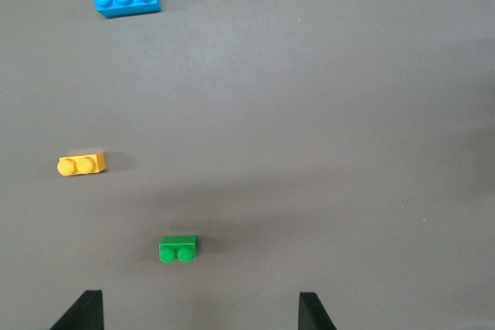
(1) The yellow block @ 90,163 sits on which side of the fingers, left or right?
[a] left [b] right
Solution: [a] left
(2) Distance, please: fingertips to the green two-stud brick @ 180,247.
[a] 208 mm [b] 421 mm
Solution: [b] 421 mm
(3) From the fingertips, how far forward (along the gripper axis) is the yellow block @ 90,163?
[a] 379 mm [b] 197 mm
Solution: [a] 379 mm
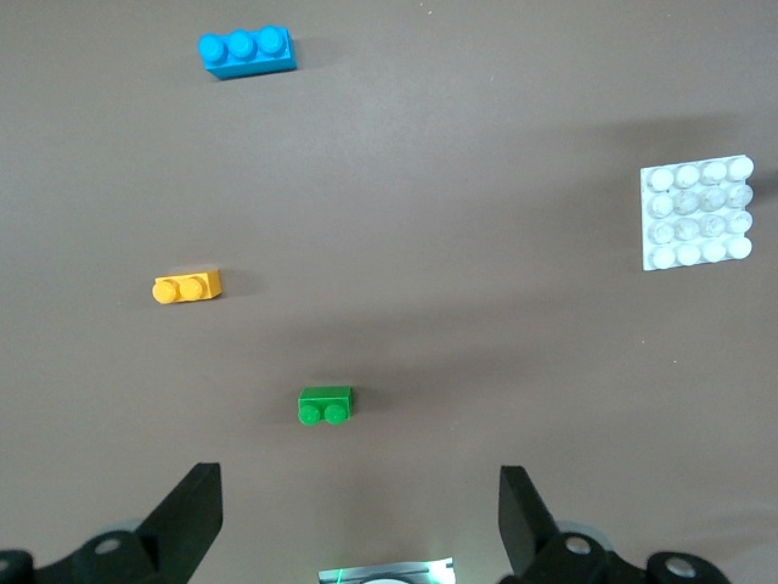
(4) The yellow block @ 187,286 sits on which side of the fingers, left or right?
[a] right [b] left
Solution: [b] left
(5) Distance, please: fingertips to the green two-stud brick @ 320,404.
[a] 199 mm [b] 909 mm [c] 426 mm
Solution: [c] 426 mm
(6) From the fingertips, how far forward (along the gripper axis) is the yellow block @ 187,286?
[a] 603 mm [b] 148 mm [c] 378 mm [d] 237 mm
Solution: [c] 378 mm
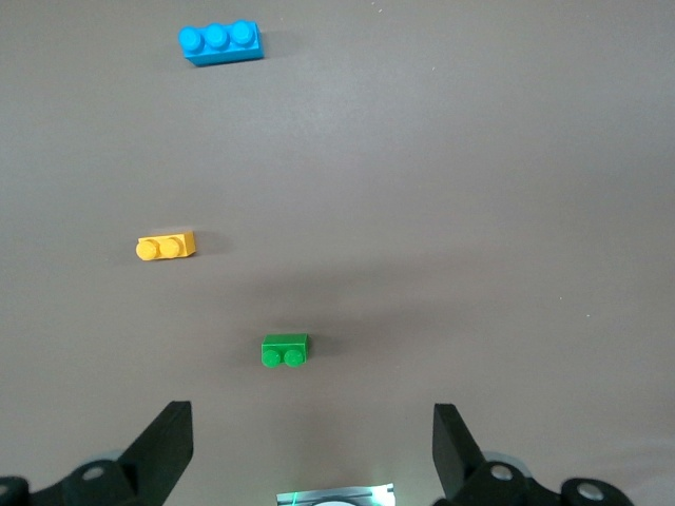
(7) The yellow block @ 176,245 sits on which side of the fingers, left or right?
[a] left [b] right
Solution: [a] left
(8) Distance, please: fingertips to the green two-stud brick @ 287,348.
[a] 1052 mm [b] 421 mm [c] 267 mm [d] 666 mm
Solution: [b] 421 mm
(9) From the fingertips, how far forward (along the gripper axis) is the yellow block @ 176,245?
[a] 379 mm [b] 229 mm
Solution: [a] 379 mm
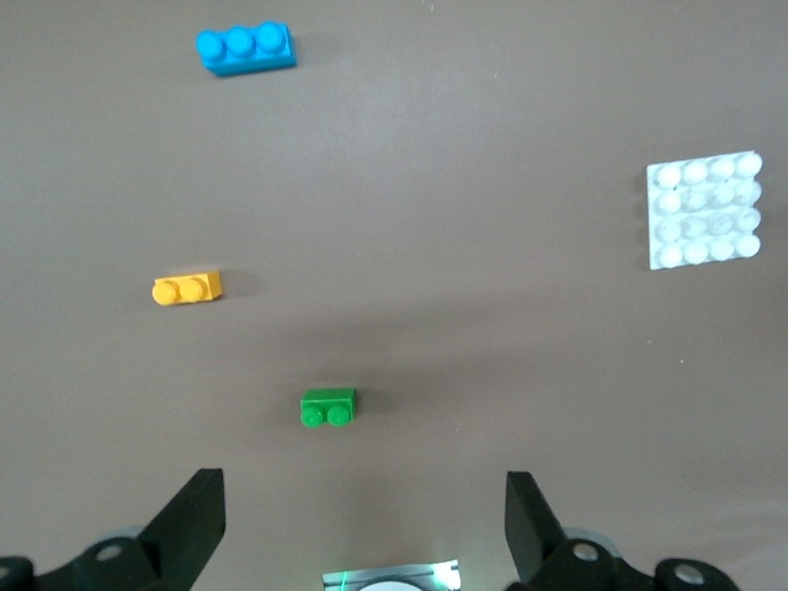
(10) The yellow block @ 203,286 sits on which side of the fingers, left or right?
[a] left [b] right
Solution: [a] left
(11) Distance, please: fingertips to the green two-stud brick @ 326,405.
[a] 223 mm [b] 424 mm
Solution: [b] 424 mm
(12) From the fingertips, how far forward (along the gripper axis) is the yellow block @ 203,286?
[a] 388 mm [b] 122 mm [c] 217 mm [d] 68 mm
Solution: [a] 388 mm
